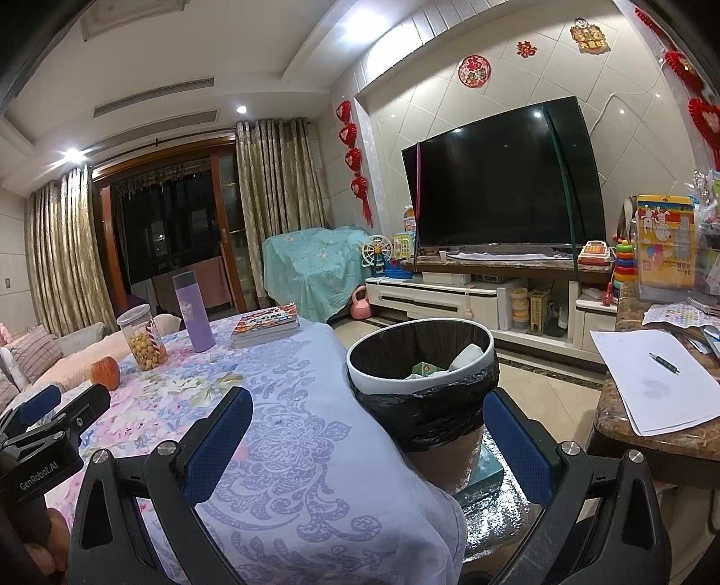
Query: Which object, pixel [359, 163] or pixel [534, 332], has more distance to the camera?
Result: Pixel [359, 163].
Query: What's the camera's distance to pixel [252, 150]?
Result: 247 centimeters.
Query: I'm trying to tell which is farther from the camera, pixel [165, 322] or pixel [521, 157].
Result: Pixel [165, 322].
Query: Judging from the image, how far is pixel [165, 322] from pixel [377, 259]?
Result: 186 centimeters.
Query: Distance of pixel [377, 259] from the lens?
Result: 219 centimeters.
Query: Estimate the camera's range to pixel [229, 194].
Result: 270 centimeters.
